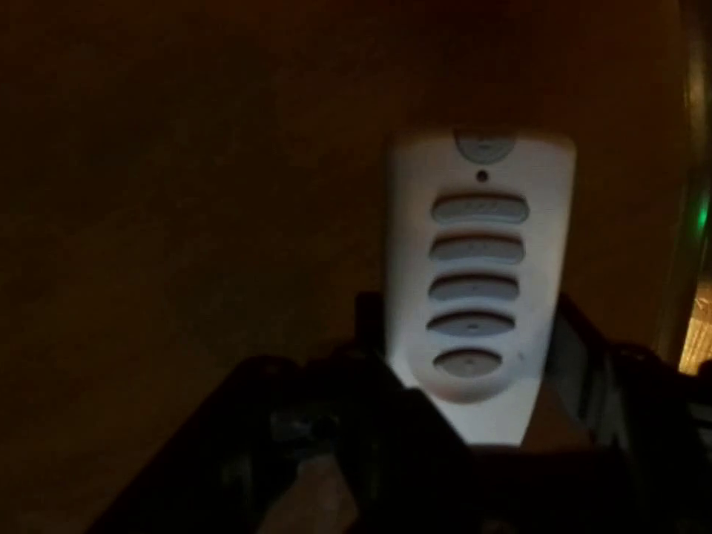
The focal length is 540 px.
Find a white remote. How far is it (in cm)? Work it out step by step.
Position in the image: (480, 184)
Opposite edges: (386, 284), (557, 290)
Span in the image = sqrt((557 - 386)**2 + (290 - 284)**2) = 171 px
True span ~ 4.4 cm
Depth = focal length * true span / span in the image = 540 * 4.4 / 171 = 13.9 cm
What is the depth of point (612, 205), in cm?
23.0
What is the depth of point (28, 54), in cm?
21.9
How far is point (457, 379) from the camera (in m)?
0.150
